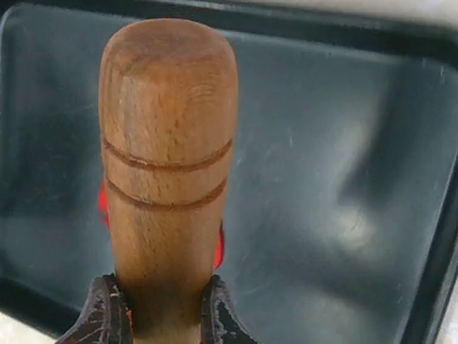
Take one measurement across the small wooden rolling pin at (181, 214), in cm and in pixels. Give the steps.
True size ~ 2.5 cm
Edges: (108, 214), (222, 214)
Size in the image = 222 - 108 = 114 px
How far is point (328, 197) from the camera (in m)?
0.29
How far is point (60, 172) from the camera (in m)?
0.39
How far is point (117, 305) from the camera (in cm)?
11.7
